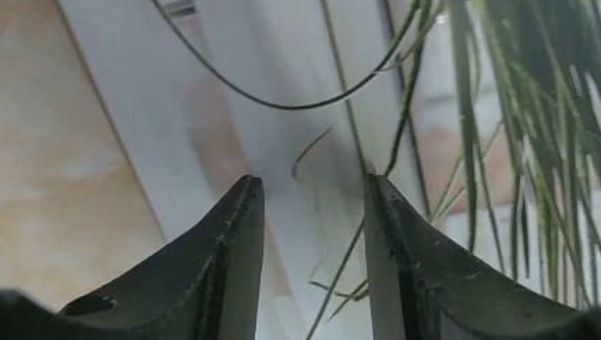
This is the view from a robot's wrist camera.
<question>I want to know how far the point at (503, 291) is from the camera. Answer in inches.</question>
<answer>3.1 inches</answer>
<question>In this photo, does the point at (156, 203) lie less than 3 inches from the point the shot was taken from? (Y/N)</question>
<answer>N</answer>
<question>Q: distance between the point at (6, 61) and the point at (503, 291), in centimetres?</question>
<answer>12.7 centimetres</answer>
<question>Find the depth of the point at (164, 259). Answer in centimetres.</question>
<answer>9.4 centimetres</answer>
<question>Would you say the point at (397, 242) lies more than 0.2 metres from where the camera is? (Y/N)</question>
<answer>N</answer>
